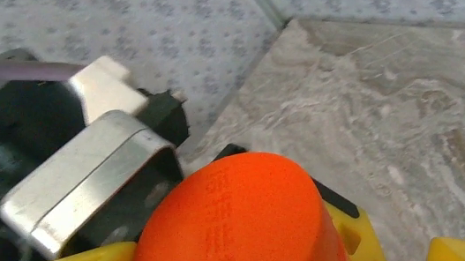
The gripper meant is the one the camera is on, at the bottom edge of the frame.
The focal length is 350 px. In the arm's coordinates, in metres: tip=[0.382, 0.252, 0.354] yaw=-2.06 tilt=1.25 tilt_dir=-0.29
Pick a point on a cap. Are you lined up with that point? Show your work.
Cap: pixel (228, 233)
Where the gripper would land if lowered vertically: (284, 256)
Gap right in the image ~ -0.001 m
Gap up in the image ~ -0.002 m
Image right, in the arm's axes = (cos(yaw), sin(yaw)) = (cos(-2.06), sin(-2.06)) = (-0.470, -0.883)
Image up, in the arm's axes = (-sin(yaw), cos(yaw)) = (0.883, -0.470)
Move = gap right * image right + gap up * image up = -0.001 * (-0.470, -0.883) + (-0.002) * (0.883, -0.470) = (-0.001, 0.002) m
Goal = tip + move = (0.382, 0.252) + (-0.001, 0.002) = (0.381, 0.254) m
Length of the move = sqrt((-0.001)**2 + 0.002**2) = 0.002 m
Lined up (within 0.02 m)? 0.002 < 0.02, so yes
